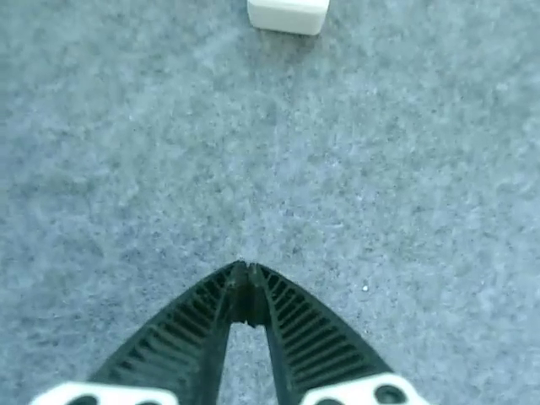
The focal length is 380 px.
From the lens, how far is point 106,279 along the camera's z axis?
190mm

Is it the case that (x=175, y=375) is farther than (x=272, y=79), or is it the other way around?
(x=272, y=79)

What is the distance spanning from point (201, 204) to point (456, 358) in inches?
5.77

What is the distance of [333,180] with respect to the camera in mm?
195

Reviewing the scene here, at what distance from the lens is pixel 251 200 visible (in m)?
0.194

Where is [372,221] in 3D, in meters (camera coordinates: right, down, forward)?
(0.047, 0.009, 0.192)

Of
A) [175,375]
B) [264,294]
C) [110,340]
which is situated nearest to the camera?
[175,375]

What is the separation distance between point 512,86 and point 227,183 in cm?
15.5

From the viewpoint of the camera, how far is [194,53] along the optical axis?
20.2cm

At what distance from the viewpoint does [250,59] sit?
202 mm

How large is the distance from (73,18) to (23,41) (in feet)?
0.097

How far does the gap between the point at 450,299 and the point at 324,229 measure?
7.0 centimetres

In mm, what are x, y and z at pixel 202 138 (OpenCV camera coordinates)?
(-40, -34, 198)

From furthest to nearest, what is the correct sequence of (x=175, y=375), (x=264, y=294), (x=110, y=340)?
(x=110, y=340)
(x=264, y=294)
(x=175, y=375)

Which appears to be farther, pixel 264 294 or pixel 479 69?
pixel 479 69

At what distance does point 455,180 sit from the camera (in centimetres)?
19.4

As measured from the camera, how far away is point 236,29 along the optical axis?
0.666 feet

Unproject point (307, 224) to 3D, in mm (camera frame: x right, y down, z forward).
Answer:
(14, 11, 192)

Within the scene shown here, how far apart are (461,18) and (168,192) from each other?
0.590ft

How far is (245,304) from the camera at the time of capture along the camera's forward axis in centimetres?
12.1

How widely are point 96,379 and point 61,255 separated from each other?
133mm

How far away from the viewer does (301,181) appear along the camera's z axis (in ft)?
0.637

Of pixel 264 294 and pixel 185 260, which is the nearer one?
pixel 264 294
